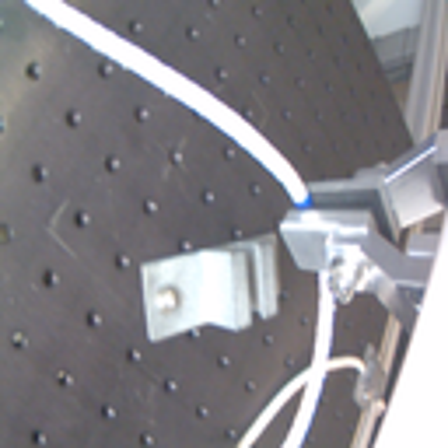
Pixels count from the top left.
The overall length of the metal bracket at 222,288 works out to 6.7cm.
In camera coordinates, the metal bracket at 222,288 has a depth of 18.2cm.
